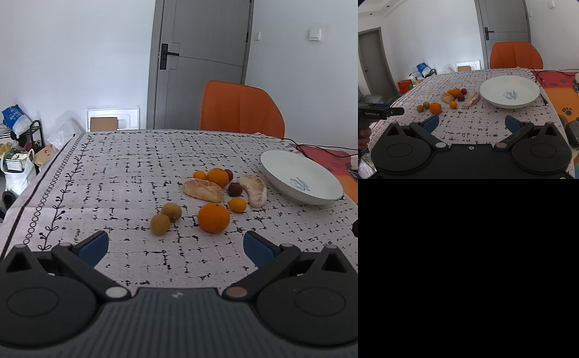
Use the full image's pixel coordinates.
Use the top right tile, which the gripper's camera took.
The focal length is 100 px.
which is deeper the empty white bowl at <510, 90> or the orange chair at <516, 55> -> the orange chair
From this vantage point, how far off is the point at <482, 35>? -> about 1.57m
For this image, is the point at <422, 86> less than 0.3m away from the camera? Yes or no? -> no
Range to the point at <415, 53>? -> about 1.95m
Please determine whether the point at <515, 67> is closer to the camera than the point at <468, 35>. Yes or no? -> yes
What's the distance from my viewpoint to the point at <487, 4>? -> about 1.27m
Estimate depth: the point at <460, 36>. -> about 1.66m
